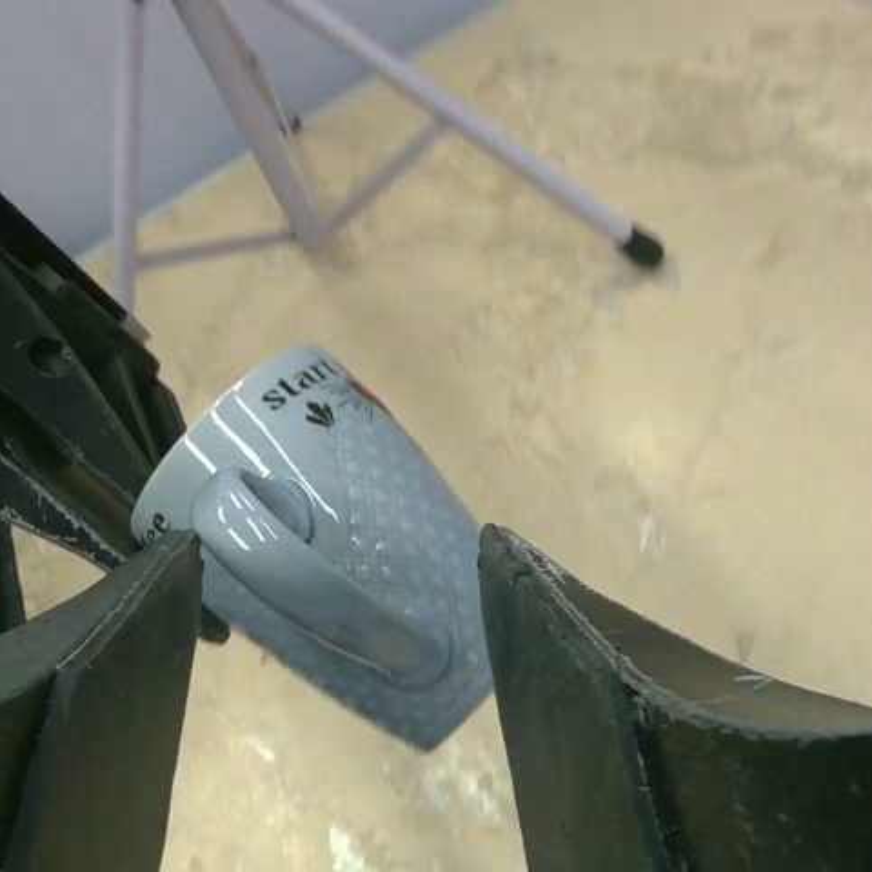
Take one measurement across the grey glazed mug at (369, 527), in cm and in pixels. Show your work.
Actual size ~ 5.8 cm
Opposite edges: (259, 643), (431, 463)
Apparent size = sqrt((431 - 259)**2 + (643 - 463)**2) = 249 px
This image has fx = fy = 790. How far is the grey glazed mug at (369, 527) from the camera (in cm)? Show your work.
Distance from the camera = focal length * actual size / apparent size = 790 * 5.8 / 249 = 18.4 cm
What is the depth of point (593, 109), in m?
0.578
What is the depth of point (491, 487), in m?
0.441
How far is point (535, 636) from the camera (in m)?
0.106
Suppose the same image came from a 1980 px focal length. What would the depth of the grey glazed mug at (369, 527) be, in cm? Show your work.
Distance from the camera = focal length * actual size / apparent size = 1980 * 5.8 / 249 = 46.1 cm
